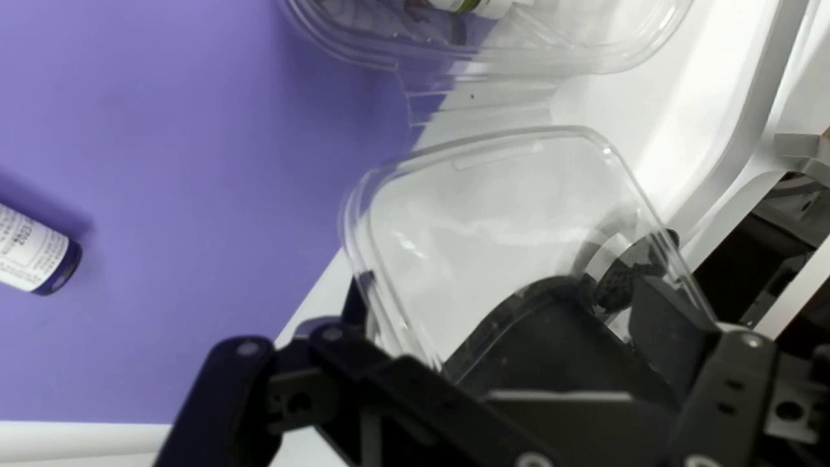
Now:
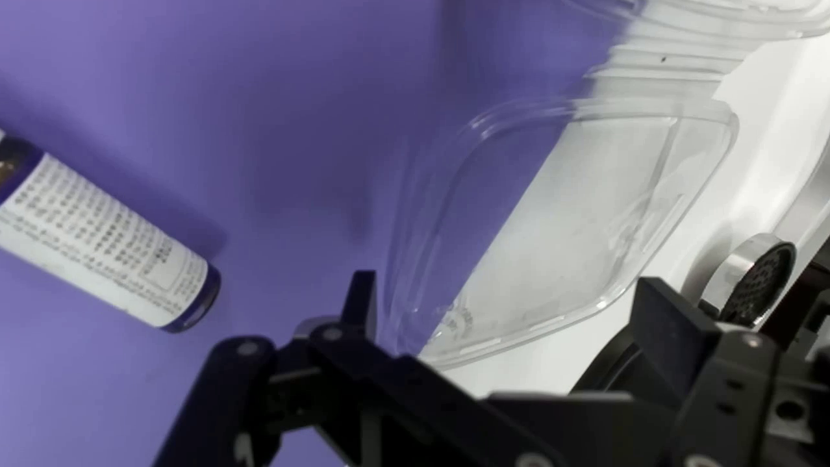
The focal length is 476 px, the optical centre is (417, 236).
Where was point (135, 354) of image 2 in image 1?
[22, 307]
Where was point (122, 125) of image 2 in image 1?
out of view
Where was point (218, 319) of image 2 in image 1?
[95, 281]
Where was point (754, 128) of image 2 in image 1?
[643, 123]
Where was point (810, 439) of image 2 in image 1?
on the gripper
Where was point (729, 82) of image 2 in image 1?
[608, 83]
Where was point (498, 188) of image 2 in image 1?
[361, 178]
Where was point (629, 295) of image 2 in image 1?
[516, 267]
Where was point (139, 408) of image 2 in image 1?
[33, 347]
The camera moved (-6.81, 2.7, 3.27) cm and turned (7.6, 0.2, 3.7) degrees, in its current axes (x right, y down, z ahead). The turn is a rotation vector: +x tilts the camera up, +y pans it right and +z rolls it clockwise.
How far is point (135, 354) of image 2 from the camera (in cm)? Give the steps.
In image 1: (22, 307)
Lens distortion: small
With the camera's turn undone = (22, 307) rotated by (-7.6, -0.2, -3.7) degrees = (14, 400)
Shift in x = 14 - 135 = -121 px
Pixels from centre = 14 - 417 = -403 px
Depth = (focal length * move right - pixels from centre * move ahead) / shift = (476 * (-6.81) - (-403) * 3.27) / (-121) = (-3241.56 - (-1317.81)) / (-121) = -1923.75 / (-121) = 15.9 cm
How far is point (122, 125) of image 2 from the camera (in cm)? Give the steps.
In image 1: out of view, so can't triangulate
Depth by eye: about 13.1 cm
